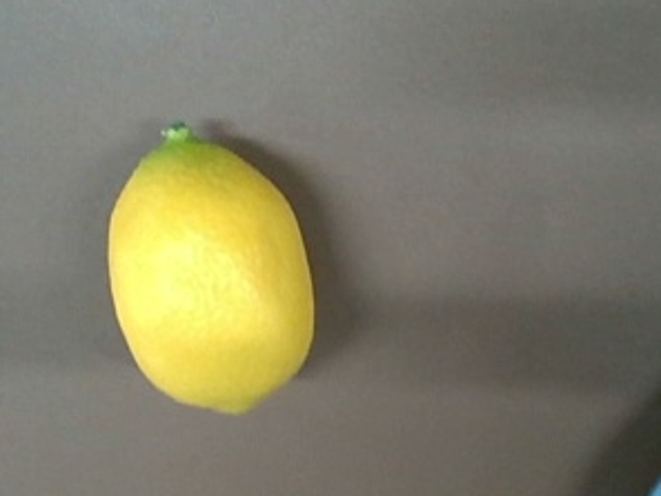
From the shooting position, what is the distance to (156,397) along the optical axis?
32.9 centimetres

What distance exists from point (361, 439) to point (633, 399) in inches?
3.98

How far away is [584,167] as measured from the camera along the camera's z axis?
287 millimetres

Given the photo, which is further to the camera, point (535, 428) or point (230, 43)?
point (535, 428)

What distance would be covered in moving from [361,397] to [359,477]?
3.5 cm

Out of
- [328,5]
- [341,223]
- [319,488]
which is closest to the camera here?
[328,5]

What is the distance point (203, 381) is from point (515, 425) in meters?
0.123

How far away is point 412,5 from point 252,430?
165 mm

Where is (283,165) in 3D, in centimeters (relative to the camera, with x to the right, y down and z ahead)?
(-1.6, -2.7, 29.7)

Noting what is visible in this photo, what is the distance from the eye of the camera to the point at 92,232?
312 mm

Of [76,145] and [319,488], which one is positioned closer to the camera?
[76,145]

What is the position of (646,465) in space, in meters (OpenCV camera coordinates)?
(0.119, 0.082, 0.316)

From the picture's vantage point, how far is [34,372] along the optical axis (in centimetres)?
33.1

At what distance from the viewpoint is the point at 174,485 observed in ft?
1.115

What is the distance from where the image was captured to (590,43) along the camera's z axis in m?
0.276

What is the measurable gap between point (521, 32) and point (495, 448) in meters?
0.150

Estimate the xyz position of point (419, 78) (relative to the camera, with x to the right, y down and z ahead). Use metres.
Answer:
(0.029, -0.054, 0.284)

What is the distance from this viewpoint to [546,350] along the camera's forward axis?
0.307 metres

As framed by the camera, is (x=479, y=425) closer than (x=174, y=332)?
No

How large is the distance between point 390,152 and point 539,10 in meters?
0.064

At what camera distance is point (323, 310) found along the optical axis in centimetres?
31.1

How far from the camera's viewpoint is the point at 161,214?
25.4 centimetres

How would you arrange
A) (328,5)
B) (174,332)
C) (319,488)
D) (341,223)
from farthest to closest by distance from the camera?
(319,488) > (341,223) > (328,5) > (174,332)
